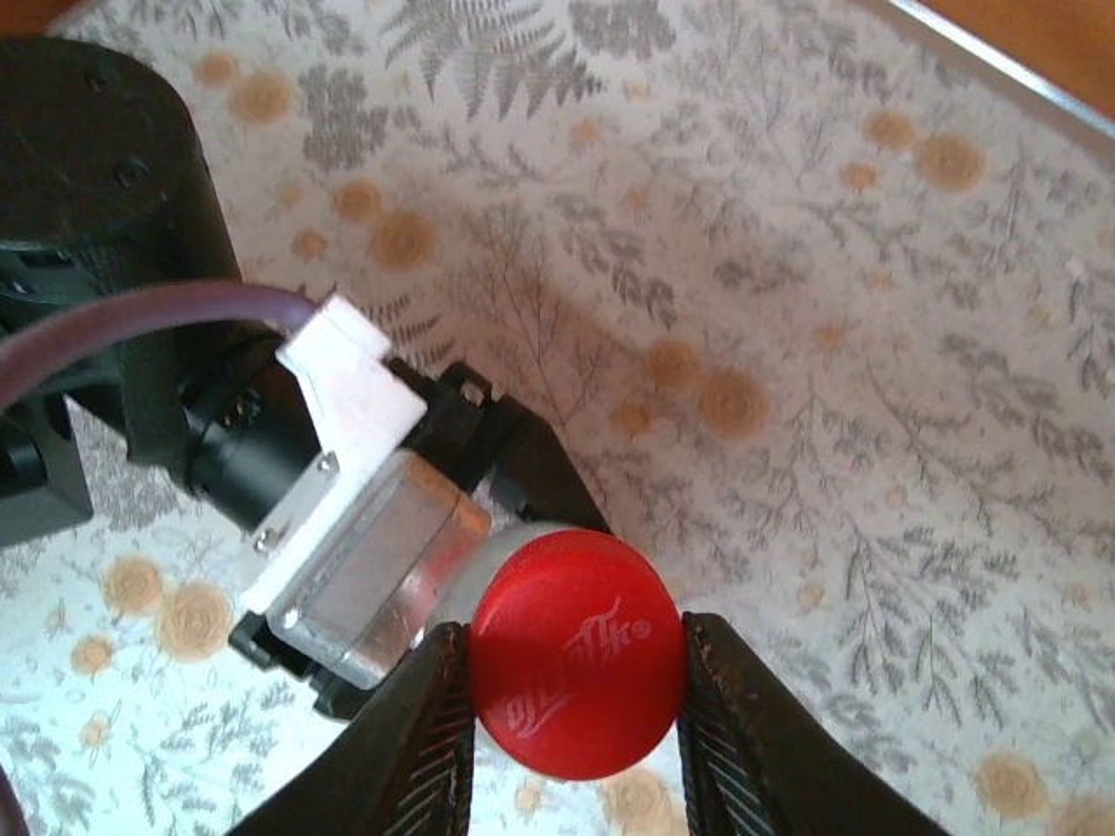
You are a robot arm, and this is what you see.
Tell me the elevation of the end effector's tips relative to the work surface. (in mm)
About 254 mm.
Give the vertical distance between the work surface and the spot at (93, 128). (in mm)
About 244 mm.
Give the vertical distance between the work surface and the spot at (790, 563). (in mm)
About 0 mm.
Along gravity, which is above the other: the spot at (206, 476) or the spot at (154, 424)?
The spot at (154, 424).
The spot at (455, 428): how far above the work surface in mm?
About 221 mm.
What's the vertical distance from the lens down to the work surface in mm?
About 355 mm.
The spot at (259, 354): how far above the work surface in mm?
About 172 mm.
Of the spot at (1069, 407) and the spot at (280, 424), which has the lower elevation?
The spot at (1069, 407).
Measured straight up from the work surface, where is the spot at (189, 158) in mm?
About 237 mm.
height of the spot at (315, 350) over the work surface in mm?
About 236 mm.
